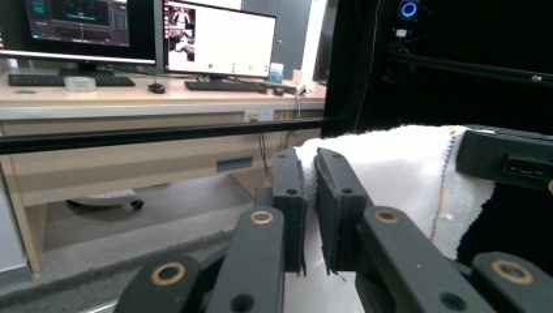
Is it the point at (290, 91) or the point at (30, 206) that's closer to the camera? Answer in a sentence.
Measured from the camera, the closer of the point at (290, 91) and the point at (30, 206) is the point at (30, 206).
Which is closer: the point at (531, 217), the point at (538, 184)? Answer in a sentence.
Comparing the point at (531, 217) and the point at (538, 184), the smaller distance from the camera belongs to the point at (538, 184).
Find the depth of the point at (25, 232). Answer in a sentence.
From where the picture was taken, the point at (25, 232) is about 109.5 centimeters away.
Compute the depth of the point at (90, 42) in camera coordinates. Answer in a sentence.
The distance from the camera to the point at (90, 42) is 129.0 centimeters.
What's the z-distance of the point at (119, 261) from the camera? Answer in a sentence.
Seen from the camera, the point at (119, 261) lies at a depth of 129.6 centimeters.
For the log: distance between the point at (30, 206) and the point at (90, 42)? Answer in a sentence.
The point at (30, 206) and the point at (90, 42) are 76.8 centimeters apart.
